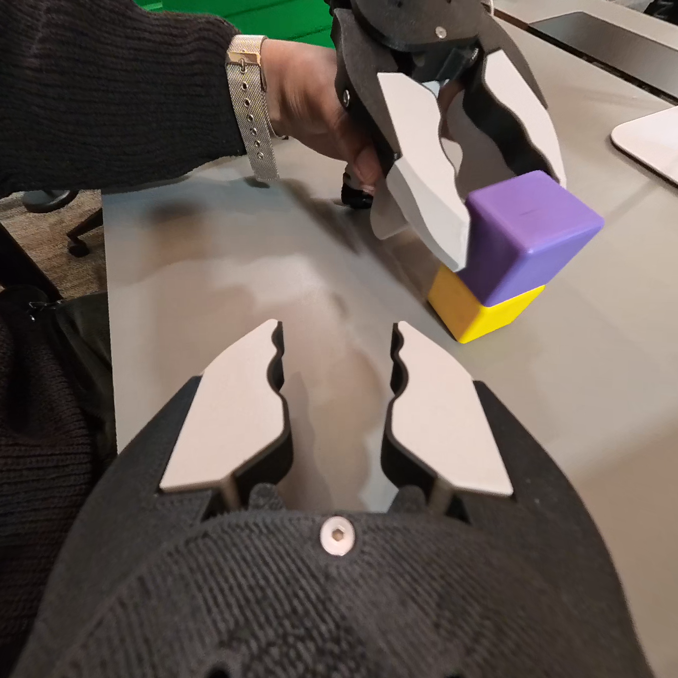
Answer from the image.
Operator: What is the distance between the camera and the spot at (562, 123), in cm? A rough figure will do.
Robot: 30 cm.
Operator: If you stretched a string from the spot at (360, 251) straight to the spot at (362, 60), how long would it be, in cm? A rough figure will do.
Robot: 11 cm.
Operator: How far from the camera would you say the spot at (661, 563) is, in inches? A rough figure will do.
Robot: 5 in.
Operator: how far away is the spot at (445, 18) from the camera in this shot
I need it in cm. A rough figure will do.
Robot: 14 cm.
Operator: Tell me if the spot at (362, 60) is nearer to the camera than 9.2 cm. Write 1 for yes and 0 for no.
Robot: 0
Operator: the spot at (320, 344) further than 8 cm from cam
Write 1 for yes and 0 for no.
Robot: 1
